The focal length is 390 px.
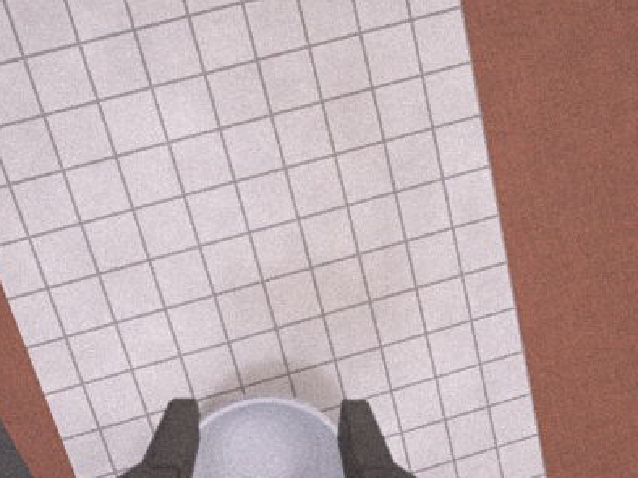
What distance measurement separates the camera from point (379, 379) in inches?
11.07

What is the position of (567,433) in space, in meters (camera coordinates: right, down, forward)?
(0.189, 0.153, 0.311)

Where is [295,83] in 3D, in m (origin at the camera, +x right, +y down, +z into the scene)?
(-0.018, -0.097, 0.266)

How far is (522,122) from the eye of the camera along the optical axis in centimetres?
29.7

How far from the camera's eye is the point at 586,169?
30.7cm

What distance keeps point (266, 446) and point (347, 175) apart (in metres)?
0.197

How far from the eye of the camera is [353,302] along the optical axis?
0.907 ft

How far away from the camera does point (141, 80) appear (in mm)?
247

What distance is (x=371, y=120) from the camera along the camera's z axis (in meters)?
0.276

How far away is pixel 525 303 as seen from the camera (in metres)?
0.301

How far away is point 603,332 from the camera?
31.4cm

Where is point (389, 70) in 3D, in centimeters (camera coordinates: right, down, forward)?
(4.3, -10.6, 27.8)

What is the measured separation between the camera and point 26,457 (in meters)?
0.234

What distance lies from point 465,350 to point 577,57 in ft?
0.696
